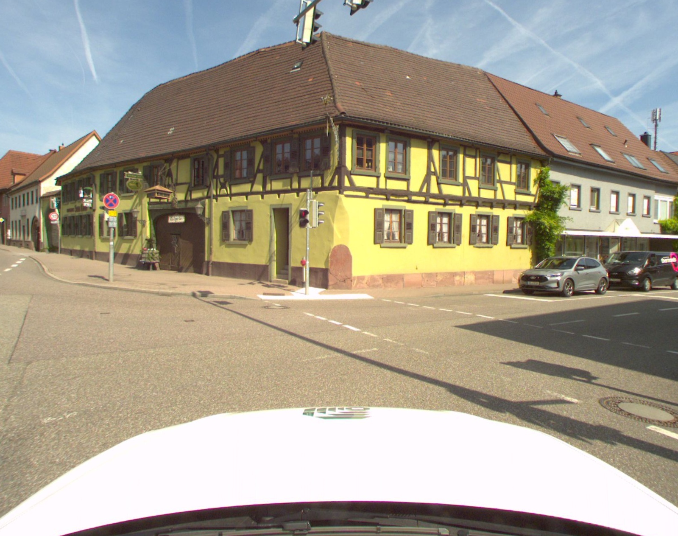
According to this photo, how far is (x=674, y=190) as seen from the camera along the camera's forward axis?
93.0ft

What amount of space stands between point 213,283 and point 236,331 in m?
9.27

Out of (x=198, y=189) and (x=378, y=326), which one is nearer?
(x=378, y=326)

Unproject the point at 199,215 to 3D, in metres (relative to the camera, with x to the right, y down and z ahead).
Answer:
(-7.21, -2.65, 20.80)

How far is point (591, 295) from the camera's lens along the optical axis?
16.9 meters

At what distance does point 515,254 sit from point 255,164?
43.8ft

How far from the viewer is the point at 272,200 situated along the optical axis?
17348 mm

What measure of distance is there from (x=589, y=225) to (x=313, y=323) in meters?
20.9

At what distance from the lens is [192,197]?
68.5ft

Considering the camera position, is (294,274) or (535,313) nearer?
(535,313)

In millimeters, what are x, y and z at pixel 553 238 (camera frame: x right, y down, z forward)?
(11125, -1561, 21667)

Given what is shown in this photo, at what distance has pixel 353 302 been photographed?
12973 millimetres

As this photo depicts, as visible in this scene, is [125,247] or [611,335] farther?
[125,247]

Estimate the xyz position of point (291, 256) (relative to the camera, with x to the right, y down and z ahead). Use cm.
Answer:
(-199, -47, 1694)

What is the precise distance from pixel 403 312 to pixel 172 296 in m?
7.24

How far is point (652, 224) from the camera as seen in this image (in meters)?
25.2

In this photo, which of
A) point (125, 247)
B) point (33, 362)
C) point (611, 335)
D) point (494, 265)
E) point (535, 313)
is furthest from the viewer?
point (125, 247)

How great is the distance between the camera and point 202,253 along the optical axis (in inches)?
822

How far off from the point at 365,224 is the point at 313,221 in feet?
6.82

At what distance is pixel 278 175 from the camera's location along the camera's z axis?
18.2 m

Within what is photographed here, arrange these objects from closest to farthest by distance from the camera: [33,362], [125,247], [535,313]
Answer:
[33,362] < [535,313] < [125,247]

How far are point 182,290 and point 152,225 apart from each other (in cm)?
1013

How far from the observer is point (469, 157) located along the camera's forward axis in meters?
18.5
